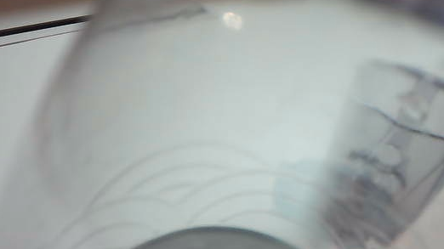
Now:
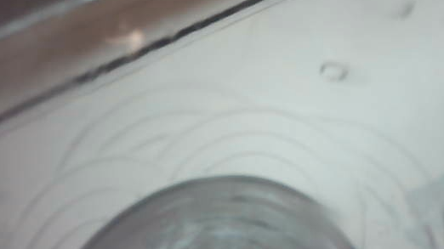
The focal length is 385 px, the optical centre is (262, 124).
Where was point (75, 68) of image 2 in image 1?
out of view
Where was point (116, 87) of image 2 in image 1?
out of view
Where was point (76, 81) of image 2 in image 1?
out of view
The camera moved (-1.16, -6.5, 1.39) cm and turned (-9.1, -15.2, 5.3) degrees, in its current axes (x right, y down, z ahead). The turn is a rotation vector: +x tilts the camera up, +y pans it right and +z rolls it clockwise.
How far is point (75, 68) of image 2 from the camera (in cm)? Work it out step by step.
Match in image 1: out of view, so can't triangulate
Depth ≈ 39.1 cm
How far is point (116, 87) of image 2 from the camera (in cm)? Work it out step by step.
Match in image 1: out of view, so can't triangulate
Depth ≈ 36.7 cm
